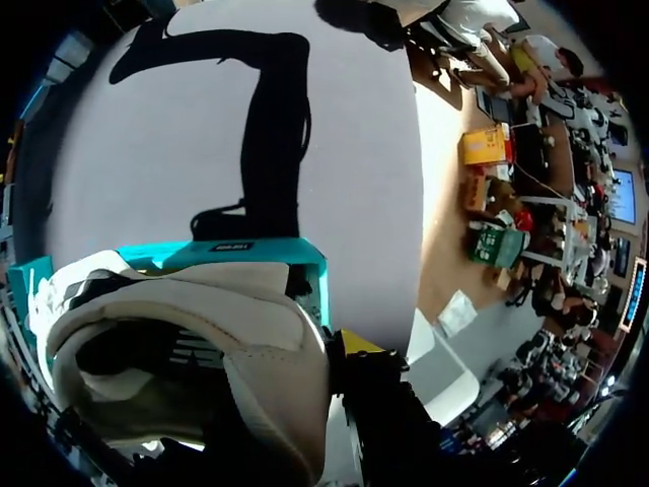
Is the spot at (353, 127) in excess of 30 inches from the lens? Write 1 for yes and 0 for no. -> 0
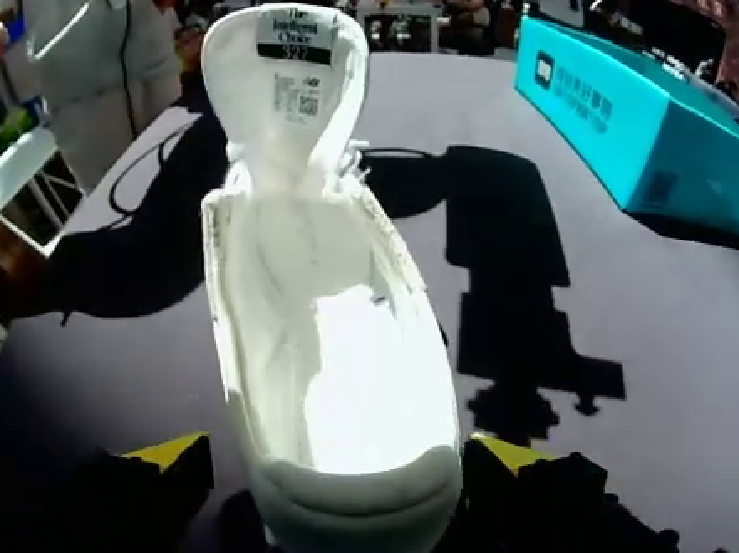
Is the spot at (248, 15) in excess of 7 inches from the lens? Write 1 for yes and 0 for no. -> 0
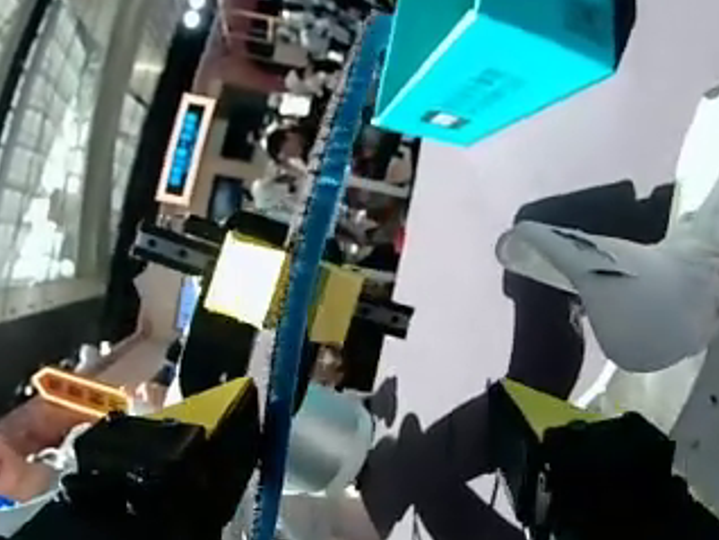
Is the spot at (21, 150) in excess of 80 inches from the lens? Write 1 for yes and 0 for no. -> 1
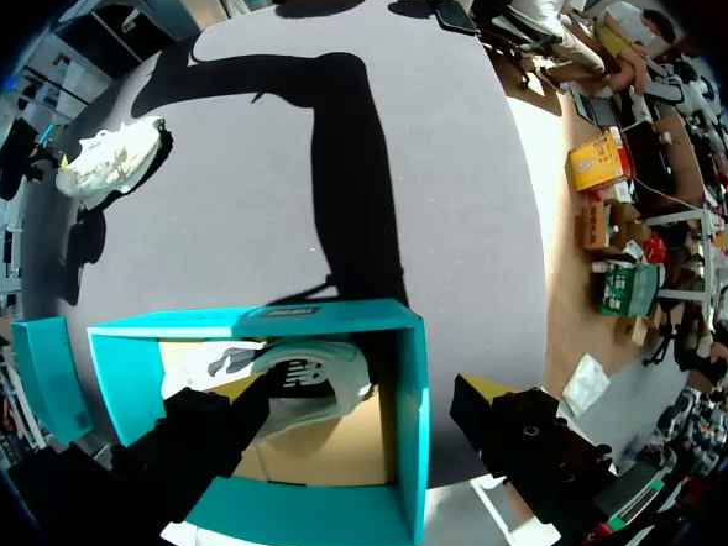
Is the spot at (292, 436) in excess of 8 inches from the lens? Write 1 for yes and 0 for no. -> 1
